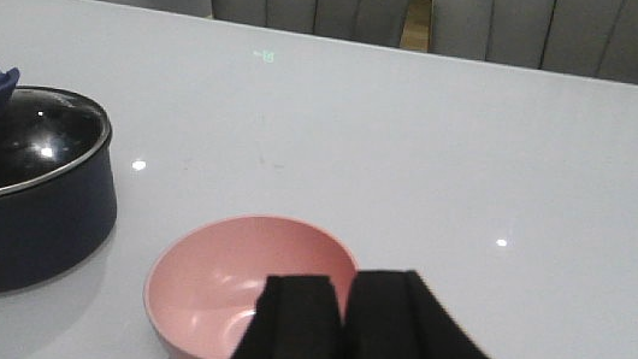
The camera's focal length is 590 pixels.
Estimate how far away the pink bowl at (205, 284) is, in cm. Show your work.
Real size ≈ 12.9 cm
Edges: (156, 329), (331, 237)
Size in pixels = √((331 − 156)² + (329 − 237)²) = 198 px
Depth = focal length × real size / size in pixels = 590 × 12.9 / 198 = 38.4 cm
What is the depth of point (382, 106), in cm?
73.7
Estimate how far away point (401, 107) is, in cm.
73.9
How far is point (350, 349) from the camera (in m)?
0.097
